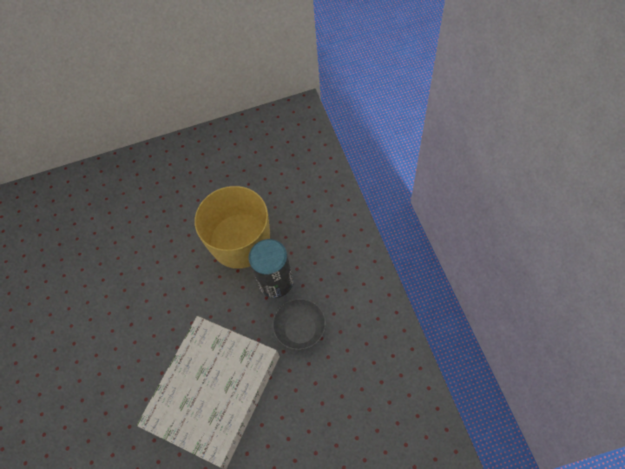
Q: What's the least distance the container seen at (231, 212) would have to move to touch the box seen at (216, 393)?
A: 114 mm
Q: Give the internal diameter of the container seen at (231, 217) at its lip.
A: 130 mm
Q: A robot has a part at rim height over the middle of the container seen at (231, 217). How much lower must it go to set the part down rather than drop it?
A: 91 mm
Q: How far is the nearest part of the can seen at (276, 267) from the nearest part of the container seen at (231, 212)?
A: 15 mm
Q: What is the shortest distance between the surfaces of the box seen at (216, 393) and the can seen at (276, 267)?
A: 93 mm
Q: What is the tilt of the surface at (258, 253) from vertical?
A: 90 degrees
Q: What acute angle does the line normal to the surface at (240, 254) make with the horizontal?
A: 3 degrees
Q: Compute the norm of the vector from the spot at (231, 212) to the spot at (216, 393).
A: 359 mm
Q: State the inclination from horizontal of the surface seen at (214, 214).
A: 84 degrees
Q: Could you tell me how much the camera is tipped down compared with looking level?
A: 63 degrees
